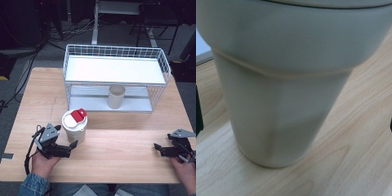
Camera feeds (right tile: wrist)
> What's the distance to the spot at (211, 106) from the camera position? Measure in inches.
7.4 in
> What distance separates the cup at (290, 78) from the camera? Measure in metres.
0.080 m
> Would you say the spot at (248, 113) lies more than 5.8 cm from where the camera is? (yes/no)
Yes
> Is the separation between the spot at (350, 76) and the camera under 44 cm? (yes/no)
Yes
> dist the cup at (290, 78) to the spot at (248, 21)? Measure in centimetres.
2.9 cm
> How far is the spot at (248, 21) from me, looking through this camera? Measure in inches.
2.4 in
